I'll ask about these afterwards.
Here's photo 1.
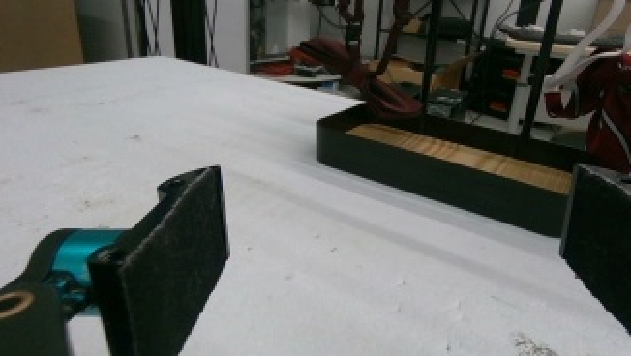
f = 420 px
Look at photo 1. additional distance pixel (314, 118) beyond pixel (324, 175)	12.2 cm
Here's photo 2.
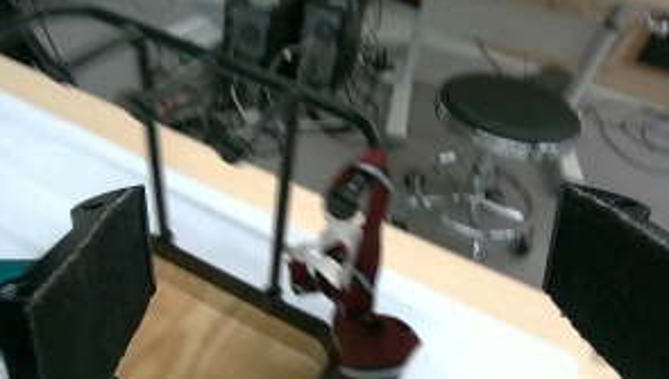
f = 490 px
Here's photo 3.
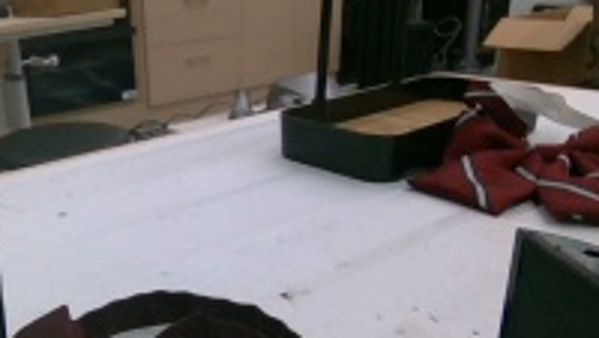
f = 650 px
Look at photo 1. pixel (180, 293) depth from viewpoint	7.7 cm
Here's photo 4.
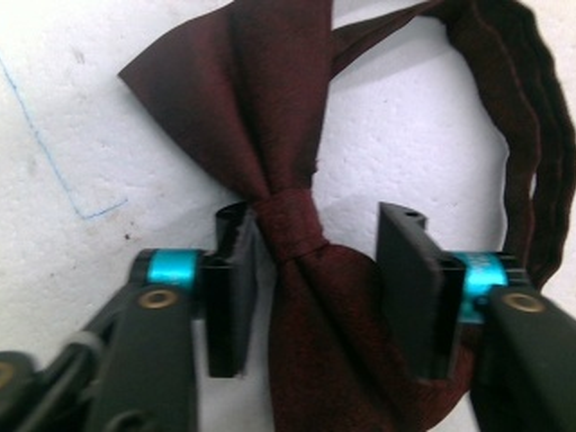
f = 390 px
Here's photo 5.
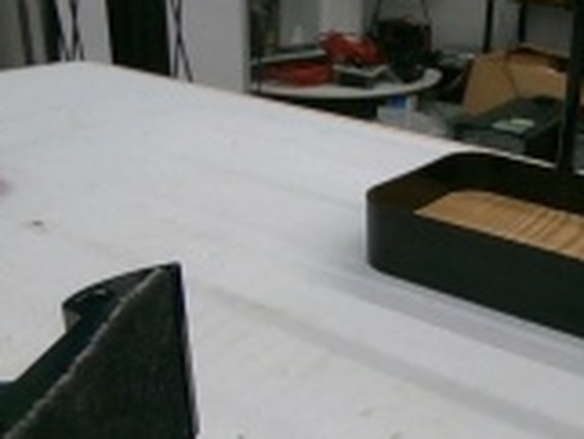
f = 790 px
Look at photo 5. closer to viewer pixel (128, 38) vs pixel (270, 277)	pixel (270, 277)
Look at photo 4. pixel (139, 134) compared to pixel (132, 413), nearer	pixel (132, 413)
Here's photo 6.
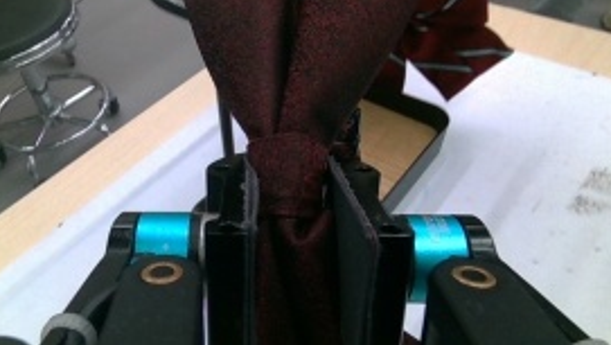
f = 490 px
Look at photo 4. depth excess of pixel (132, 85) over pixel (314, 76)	2.1 cm
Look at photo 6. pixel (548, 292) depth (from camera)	31.7 cm
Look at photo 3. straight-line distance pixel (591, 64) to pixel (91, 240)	237.7 cm
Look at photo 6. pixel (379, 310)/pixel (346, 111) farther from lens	pixel (346, 111)
